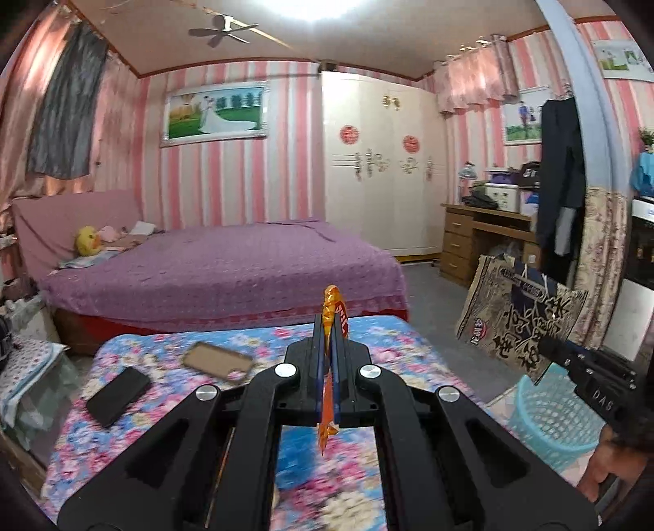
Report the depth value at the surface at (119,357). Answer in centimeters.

~38 cm

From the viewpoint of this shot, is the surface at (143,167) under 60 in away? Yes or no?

No

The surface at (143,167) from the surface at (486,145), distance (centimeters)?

~390 cm

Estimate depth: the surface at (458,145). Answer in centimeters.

~249 cm

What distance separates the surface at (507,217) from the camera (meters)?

~1.62 m

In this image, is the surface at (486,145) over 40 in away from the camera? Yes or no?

Yes

